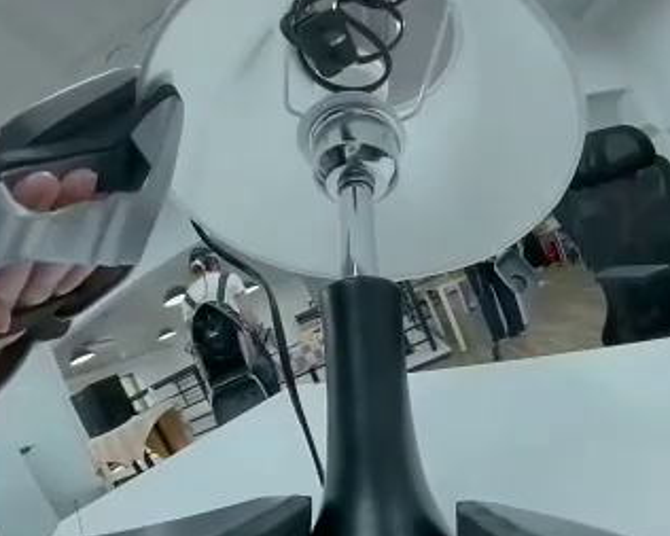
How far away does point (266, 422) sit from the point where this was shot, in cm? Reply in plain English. About 56.9 cm from the camera.
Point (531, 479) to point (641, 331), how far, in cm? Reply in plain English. 93.5 cm
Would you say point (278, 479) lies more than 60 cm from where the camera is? no
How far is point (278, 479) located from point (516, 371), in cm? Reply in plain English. 30.3 cm
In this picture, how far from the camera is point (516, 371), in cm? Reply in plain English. The camera is 31.7 cm from point (516, 371).
